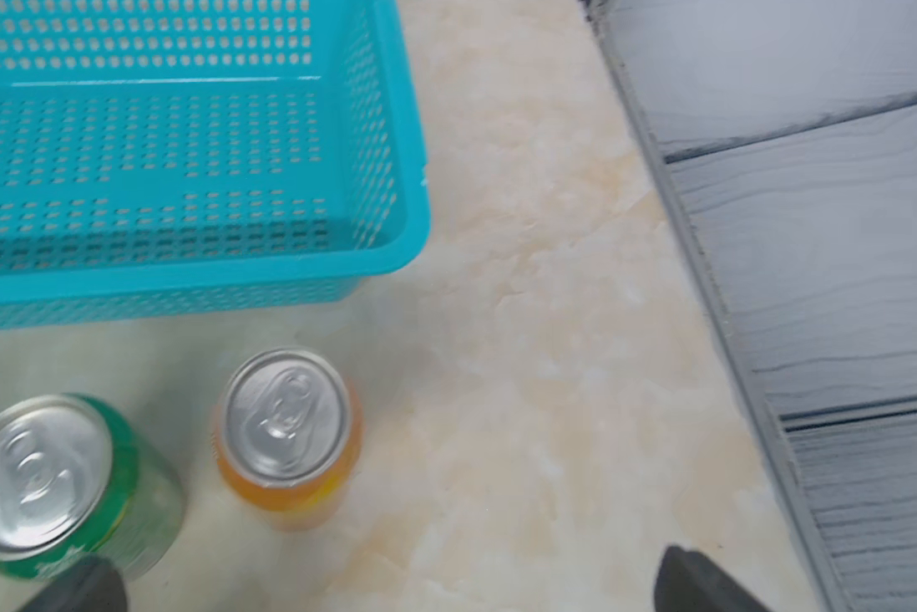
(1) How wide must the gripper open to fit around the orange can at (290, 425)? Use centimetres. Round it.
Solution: About 6 centimetres, judging by the image.
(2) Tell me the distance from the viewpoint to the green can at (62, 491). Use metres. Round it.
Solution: Depth: 0.20 metres.
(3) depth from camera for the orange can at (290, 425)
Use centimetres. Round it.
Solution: 22 centimetres or so.
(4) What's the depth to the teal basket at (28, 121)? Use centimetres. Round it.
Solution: That's 41 centimetres.
